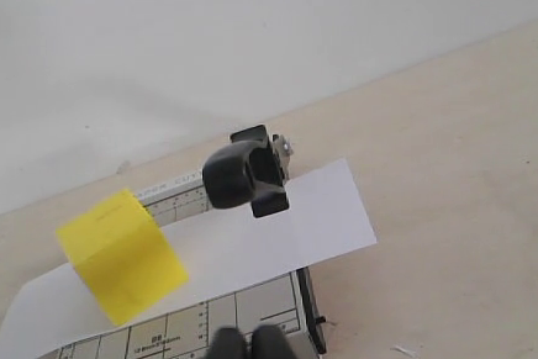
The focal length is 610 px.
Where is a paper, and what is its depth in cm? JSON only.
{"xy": [265, 239], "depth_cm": 43.9}
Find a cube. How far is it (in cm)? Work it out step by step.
Position in the image: (120, 253)
Edges: (91, 209), (153, 303)
Apparent size = sqrt((153 - 91)**2 + (303 - 209)**2) = 113 px
Real size ~ 8.1 cm
Distance = focal length * real size / apparent size = 610 * 8.1 / 113 = 43.7 cm
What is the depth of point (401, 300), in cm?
39.8
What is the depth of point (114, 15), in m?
0.604
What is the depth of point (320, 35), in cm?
62.0
